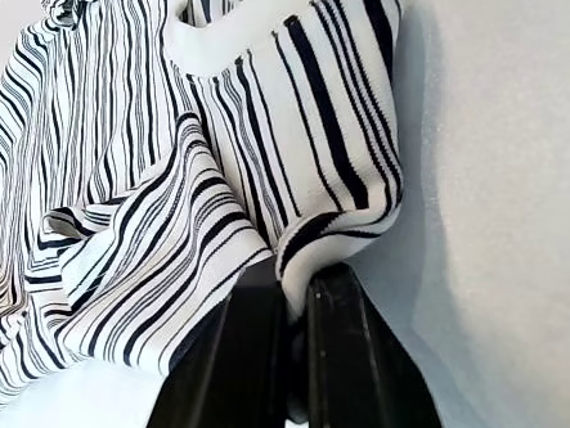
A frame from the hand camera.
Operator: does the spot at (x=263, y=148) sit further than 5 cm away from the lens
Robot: Yes.
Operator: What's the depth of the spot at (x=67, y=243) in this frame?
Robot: 19.6 cm.
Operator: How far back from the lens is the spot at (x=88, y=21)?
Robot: 29.7 cm.
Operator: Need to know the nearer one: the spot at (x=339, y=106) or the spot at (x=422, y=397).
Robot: The spot at (x=422, y=397).
